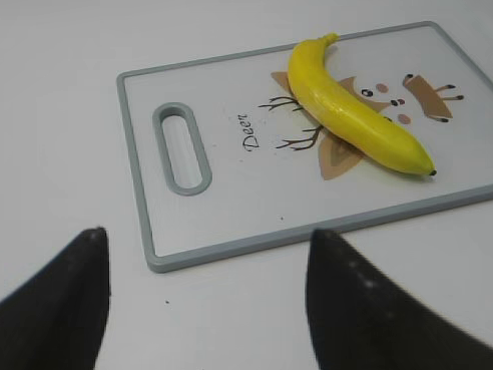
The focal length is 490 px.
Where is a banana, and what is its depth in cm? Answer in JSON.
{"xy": [354, 108], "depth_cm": 43.1}
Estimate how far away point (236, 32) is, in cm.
57.2
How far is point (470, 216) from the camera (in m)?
0.406
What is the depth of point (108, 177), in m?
0.438
